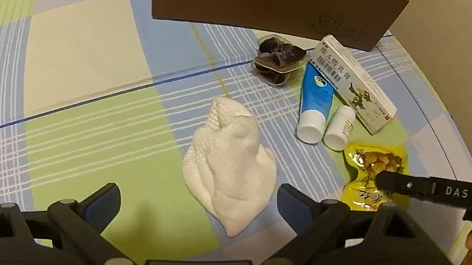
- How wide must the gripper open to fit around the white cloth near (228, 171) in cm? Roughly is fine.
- 9 centimeters.
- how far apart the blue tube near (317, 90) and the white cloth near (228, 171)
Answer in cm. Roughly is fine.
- 17 centimeters.
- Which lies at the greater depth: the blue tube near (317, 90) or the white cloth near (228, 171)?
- The blue tube.
